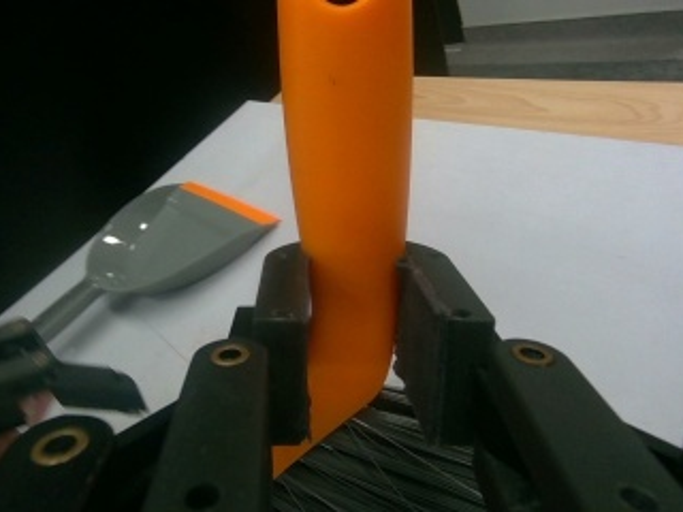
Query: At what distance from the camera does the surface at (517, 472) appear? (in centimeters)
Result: around 6.7 cm
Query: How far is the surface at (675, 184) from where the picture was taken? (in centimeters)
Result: around 29.2 cm
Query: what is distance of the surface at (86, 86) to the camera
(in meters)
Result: around 0.601 m
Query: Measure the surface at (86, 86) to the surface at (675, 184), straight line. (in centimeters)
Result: around 65.3 cm
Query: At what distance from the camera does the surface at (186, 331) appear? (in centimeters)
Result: around 36.3 cm
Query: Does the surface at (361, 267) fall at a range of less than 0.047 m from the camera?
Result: nope
